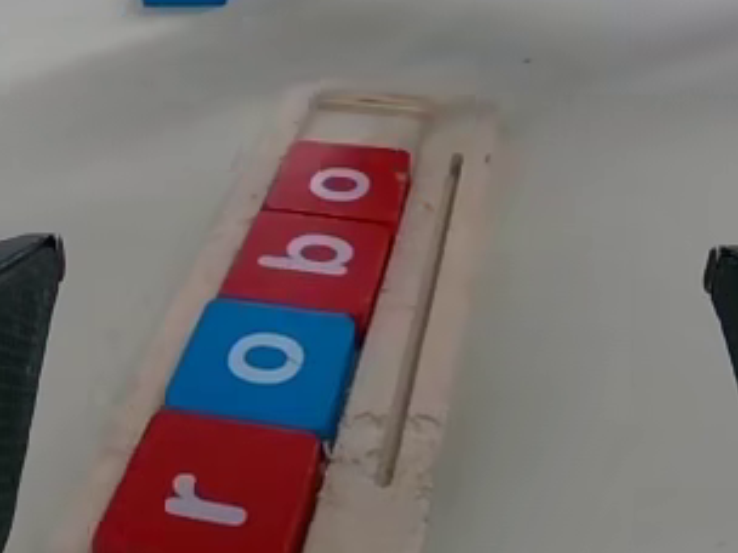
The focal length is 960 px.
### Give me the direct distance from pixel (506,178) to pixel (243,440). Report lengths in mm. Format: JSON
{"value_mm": 108}

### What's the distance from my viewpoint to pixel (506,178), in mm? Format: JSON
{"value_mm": 233}

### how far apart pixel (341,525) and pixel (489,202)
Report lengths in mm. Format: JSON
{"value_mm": 100}

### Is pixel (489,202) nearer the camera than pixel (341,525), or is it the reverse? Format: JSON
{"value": "pixel (341,525)"}

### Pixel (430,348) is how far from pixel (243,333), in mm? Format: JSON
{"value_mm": 34}

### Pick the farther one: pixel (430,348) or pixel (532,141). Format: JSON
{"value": "pixel (532,141)"}

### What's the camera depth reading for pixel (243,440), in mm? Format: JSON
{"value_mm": 153}

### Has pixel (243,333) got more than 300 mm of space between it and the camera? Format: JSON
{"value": false}

